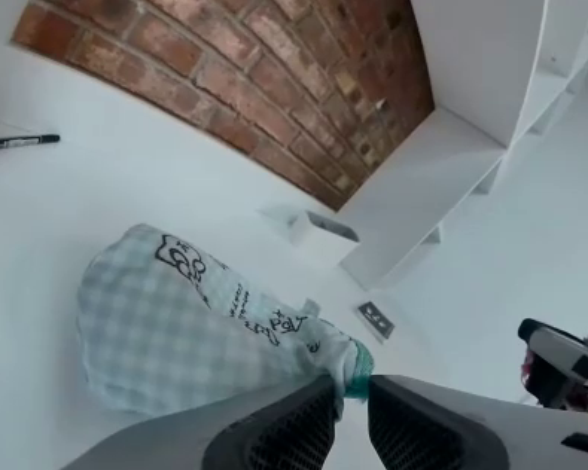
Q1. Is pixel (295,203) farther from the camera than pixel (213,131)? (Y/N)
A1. Y

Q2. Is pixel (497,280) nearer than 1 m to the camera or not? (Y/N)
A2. Y

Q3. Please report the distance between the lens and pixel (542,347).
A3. 0.112 m

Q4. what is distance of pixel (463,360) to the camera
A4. 0.623 m

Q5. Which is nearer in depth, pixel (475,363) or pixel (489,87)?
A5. Pixel (489,87)

